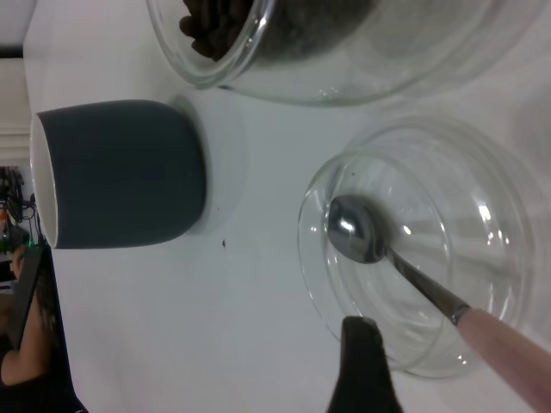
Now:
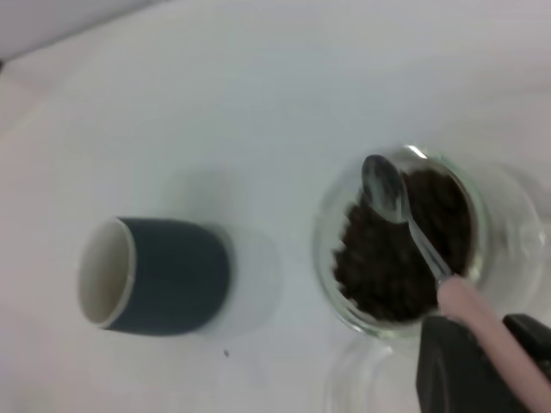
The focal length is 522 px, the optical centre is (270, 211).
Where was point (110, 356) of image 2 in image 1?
[148, 289]
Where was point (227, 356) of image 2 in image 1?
[225, 246]
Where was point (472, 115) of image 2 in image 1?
out of view
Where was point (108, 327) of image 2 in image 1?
[58, 241]
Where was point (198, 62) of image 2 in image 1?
out of view
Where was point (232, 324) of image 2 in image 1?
[219, 204]
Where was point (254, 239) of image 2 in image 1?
[210, 89]
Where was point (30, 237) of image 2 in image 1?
hidden
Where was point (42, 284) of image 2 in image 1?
hidden
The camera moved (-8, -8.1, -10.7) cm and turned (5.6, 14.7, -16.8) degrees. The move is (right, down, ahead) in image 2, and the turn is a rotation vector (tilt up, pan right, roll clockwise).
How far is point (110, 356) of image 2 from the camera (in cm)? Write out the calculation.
Match in image 1: (148, 289)
Lens distortion: small
With the camera's turn undone = (148, 289) rotated by (-5.6, -14.7, 16.8) degrees = (-36, 288)
Parallax in x = -36 − 110 = -146 px
Pixels from centre = -36 − 270 = -306 px
Depth = (focal length × move right − pixels from centre × move ahead) / parallax = (522 × (-8) − (-306) × (-10.7)) / (-146) = (-4176 − 3274.2) / (-146) = -7450.2 / (-146) = 51.0 cm
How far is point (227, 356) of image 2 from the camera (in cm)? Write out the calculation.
Match in image 1: (225, 246)
Lens distortion: small
With the camera's turn undone = (225, 246) rotated by (-5.6, -14.7, 16.8) degrees = (68, 265)
Parallax in x = 68 − 227 = -159 px
Pixels from centre = 68 − 270 = -202 px
Depth = (focal length × move right − pixels from centre × move ahead) / parallax = (522 × (-8) − (-202) × (-10.7)) / (-159) = (-4176 − 2161.4) / (-159) = -6337.4 / (-159) = 39.9 cm
